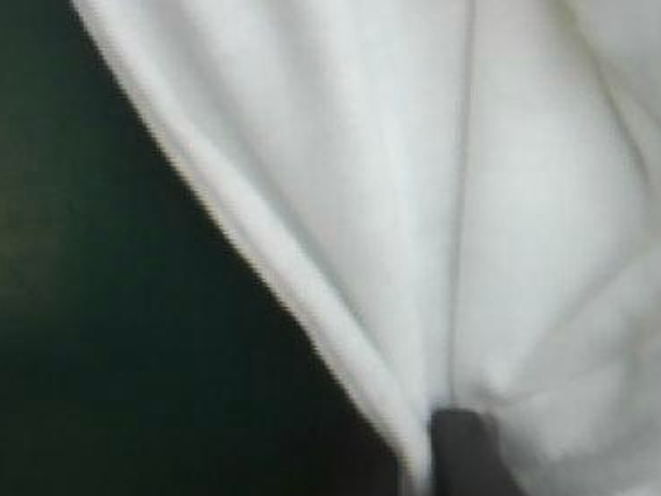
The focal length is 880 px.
camera range to the spot at pixel (612, 54): 4.4 inches
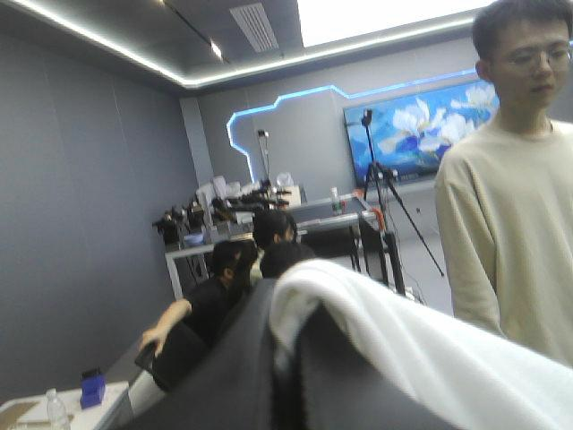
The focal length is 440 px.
camera range to the spot at pixel (72, 223): 122.6 inches
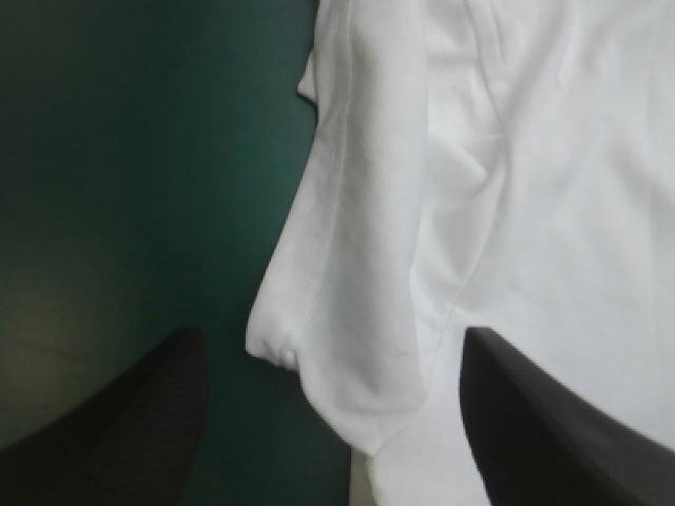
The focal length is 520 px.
camera range to the spot at pixel (348, 71): 8.6 inches
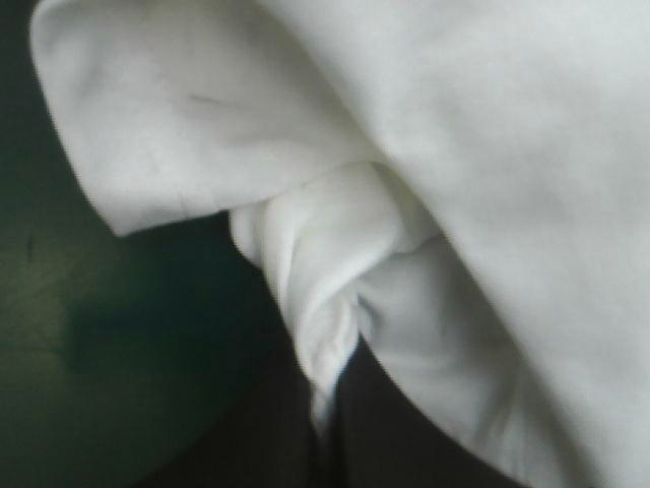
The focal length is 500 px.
camera range to the spot at pixel (15, 331): 4.3 inches
